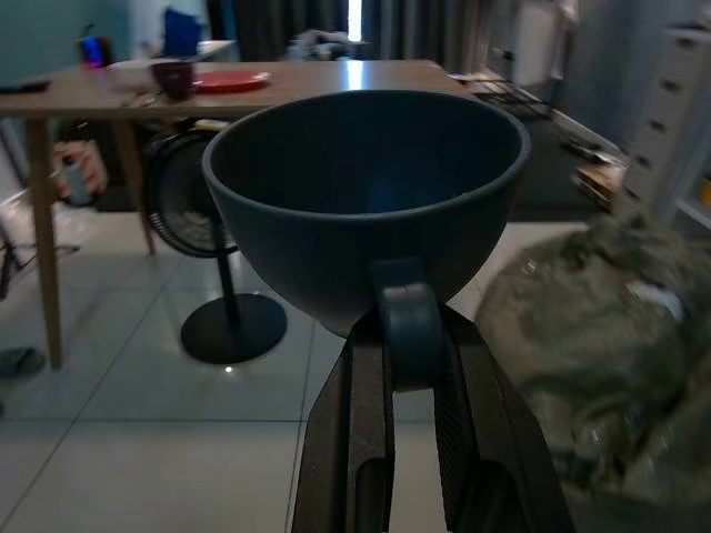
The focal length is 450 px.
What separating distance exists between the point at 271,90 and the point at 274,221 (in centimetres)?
97.4

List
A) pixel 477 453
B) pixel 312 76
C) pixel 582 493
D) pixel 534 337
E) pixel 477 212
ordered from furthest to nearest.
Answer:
pixel 312 76, pixel 534 337, pixel 582 493, pixel 477 212, pixel 477 453

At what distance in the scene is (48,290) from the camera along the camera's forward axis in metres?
1.141

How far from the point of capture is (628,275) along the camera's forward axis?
2.482 ft

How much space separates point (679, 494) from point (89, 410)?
117.6 cm

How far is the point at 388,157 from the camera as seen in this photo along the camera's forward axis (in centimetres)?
17.0

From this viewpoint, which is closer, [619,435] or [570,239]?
[619,435]

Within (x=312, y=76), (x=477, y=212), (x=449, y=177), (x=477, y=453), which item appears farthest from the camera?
(x=312, y=76)

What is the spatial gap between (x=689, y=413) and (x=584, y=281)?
0.245 meters

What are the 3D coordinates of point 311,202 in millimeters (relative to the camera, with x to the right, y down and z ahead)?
(-16, -22, 169)

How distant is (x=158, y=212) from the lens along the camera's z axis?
1132 millimetres

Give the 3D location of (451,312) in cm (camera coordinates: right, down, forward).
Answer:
(2.1, 1.1, 9.6)

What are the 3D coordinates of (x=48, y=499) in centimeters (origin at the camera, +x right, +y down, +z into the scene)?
(-61.1, 47.6, 90.7)

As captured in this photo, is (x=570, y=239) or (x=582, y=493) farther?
(x=570, y=239)

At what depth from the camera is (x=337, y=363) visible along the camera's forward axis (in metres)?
0.084

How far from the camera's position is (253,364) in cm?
123.7

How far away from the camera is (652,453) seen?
558 mm

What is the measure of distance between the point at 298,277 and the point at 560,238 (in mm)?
905

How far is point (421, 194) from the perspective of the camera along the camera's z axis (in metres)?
0.170

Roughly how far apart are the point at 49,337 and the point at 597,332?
1.279 metres

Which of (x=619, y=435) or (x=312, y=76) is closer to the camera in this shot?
(x=619, y=435)

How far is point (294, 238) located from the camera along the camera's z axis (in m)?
0.095

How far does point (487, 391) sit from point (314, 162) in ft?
0.372
